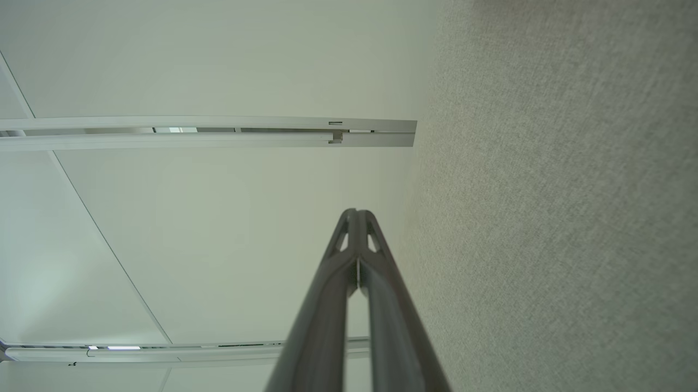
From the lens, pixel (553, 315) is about 15.2 centimeters away.
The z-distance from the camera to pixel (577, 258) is 13.7 centimeters.
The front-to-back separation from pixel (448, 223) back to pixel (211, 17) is 28.6 centimeters.
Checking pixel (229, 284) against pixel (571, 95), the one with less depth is pixel (571, 95).
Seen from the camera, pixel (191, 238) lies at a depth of 81.5 centimeters.
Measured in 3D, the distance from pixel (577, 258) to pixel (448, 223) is 14.3 centimeters.
